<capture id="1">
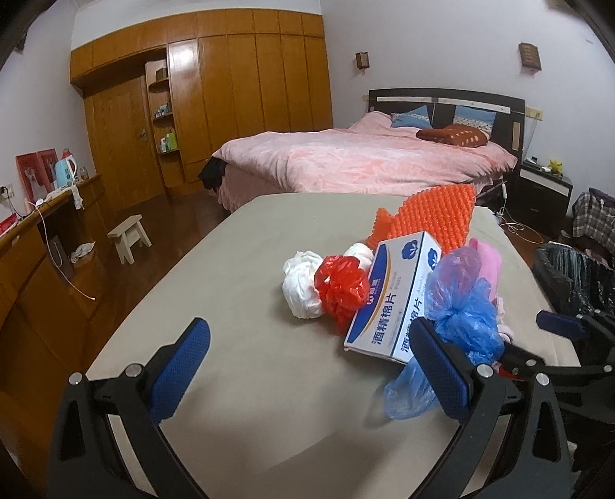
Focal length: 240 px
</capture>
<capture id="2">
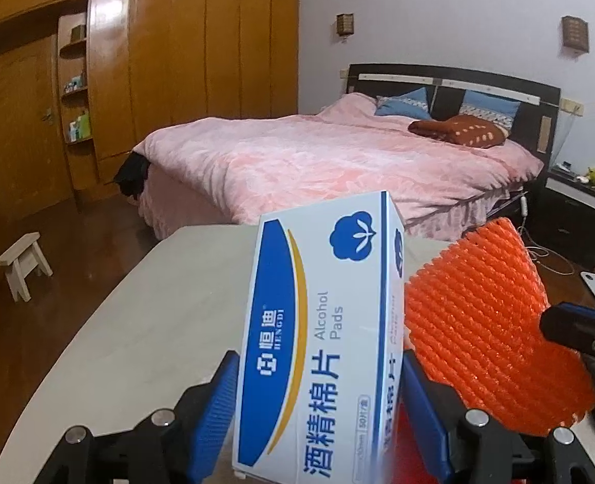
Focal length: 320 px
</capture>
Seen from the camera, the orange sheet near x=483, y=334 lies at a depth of 14.9 centimeters.
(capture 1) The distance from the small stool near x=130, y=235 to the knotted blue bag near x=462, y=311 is 192.1 centimeters.
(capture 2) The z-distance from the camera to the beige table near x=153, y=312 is 34.1 centimeters.
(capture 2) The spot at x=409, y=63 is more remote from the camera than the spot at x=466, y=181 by 132.0 centimeters.
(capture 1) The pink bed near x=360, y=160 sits 77.5 centimeters from the camera.
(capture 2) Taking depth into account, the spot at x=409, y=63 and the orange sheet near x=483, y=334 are 284.4 centimeters apart.
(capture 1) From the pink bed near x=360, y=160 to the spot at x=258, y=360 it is 73.6 centimeters.
